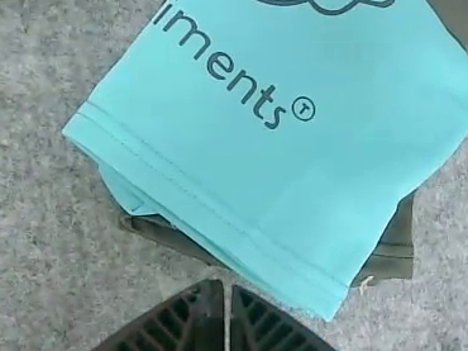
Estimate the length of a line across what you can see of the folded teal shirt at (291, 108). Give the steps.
Actual span ≈ 13.8 cm
Edges: (163, 4), (401, 198)
Apparent span = √((401 - 163)² + (198 - 4)²) = 307 px
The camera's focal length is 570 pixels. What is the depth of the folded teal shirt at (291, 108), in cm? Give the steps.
Depth = focal length × actual span / apparent span = 570 × 13.8 / 307 = 25.6 cm
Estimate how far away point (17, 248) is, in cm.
27.2
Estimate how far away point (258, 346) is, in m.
0.112
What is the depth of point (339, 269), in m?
0.253
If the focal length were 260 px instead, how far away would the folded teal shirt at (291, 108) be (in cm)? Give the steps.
Depth = focal length × actual span / apparent span = 260 × 13.8 / 307 = 11.7 cm
